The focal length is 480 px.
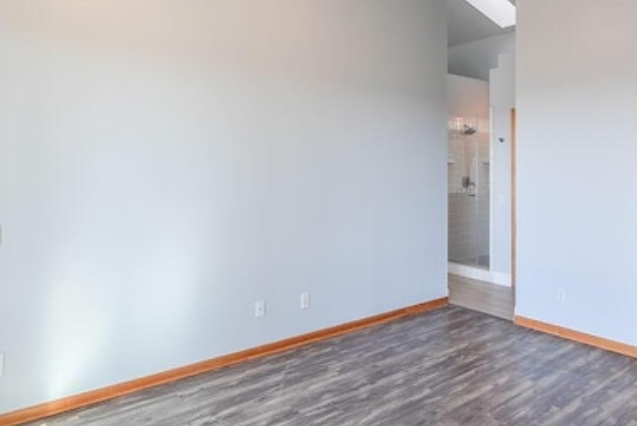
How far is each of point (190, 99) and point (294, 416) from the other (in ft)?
7.60

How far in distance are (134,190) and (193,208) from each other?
16.7 inches

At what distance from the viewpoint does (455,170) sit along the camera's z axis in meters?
6.66

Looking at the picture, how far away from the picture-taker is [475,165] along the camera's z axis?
6926 mm

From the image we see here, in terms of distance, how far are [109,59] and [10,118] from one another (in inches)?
27.1

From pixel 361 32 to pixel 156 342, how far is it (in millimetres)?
3133

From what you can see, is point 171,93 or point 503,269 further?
point 503,269

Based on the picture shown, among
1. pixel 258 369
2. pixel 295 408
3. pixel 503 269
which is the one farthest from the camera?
pixel 503 269

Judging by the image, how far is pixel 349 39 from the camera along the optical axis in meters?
4.33

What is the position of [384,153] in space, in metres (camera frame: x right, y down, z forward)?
(0.67, -0.60, 4.62)

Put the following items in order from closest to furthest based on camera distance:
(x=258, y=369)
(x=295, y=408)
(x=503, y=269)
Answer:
(x=295, y=408) < (x=258, y=369) < (x=503, y=269)

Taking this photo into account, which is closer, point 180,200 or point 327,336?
point 180,200

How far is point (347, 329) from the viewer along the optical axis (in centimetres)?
456

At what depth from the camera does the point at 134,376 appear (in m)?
3.69

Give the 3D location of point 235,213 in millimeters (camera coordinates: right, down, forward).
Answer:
(-632, -11, 3929)

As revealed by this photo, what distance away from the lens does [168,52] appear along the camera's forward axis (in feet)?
11.7

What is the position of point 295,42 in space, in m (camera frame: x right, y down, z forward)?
(-0.18, -1.48, 4.06)

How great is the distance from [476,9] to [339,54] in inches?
134

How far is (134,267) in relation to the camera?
11.9ft

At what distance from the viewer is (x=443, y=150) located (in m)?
5.03

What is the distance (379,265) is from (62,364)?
8.58 feet

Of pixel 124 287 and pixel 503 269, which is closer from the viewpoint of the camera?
pixel 124 287

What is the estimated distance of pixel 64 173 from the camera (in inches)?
133
